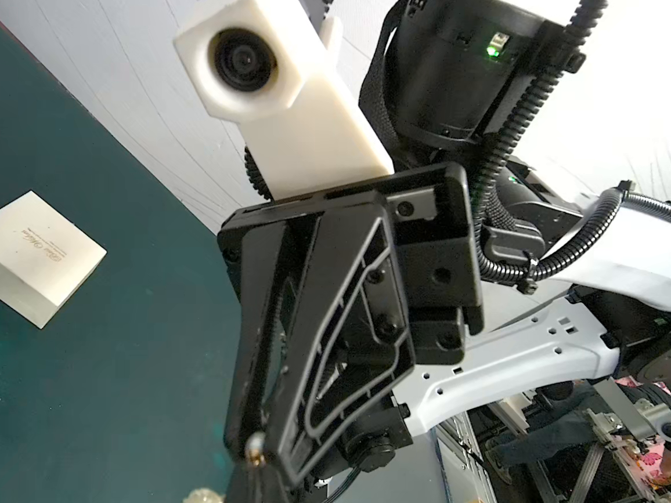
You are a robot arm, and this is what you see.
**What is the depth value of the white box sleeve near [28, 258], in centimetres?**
28.9 centimetres

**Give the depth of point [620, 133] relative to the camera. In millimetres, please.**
664 millimetres

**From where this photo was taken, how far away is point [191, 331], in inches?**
17.5 inches

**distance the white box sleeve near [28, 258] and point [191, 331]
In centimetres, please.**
19.8 centimetres

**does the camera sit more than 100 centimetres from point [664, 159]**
nope

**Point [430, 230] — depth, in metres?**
0.142 metres

